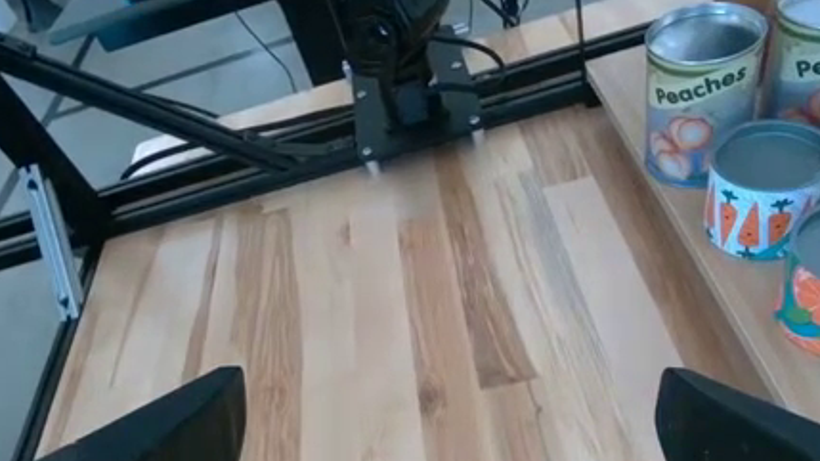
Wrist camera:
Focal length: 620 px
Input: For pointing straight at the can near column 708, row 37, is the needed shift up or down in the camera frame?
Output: up
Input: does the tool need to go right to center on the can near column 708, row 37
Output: yep
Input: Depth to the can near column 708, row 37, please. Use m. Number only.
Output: 0.381
